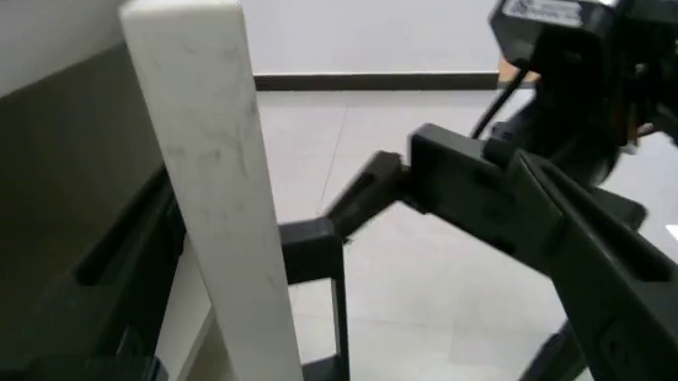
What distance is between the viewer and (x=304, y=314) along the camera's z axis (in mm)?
651

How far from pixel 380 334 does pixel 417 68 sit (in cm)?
110.7

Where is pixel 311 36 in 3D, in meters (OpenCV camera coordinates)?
(-0.101, -0.568, 1.472)

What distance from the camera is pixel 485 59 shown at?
1593 millimetres

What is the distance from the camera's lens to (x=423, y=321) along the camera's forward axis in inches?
32.99

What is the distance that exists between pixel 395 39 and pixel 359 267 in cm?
96.5

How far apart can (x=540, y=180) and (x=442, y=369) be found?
760mm

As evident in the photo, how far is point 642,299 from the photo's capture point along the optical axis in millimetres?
76

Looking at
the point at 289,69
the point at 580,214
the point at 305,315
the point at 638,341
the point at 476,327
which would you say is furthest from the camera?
the point at 289,69

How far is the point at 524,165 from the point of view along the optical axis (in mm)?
120

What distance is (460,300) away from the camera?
84.8 cm

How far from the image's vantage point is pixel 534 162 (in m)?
0.120

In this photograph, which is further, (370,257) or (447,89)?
(447,89)

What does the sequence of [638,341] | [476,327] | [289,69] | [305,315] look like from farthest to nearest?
[289,69] → [476,327] → [305,315] → [638,341]

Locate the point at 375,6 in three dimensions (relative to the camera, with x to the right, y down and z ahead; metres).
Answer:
(0.132, -0.667, 1.456)

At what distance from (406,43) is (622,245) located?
156.1 centimetres

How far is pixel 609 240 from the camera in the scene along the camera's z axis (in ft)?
0.302

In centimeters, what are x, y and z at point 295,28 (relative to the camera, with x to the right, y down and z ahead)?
(-15.9, -59.0, 145.8)

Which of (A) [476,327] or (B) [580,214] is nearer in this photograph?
(B) [580,214]

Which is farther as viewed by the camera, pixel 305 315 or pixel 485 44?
pixel 485 44

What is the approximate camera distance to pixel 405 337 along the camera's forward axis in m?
0.809

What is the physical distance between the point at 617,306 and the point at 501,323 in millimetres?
807
